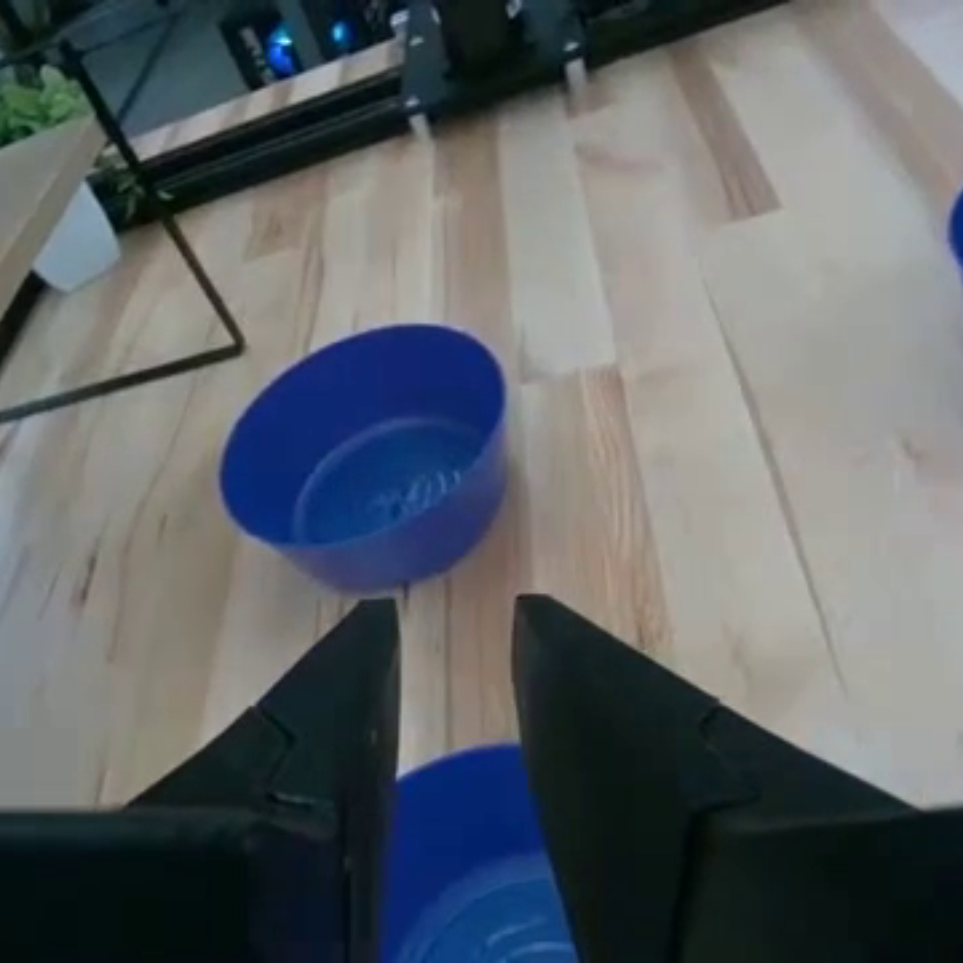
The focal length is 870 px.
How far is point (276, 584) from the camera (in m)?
0.37
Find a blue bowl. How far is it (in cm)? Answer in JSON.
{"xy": [362, 456], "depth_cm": 40.1}
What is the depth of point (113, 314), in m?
0.60
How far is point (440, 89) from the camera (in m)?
0.59
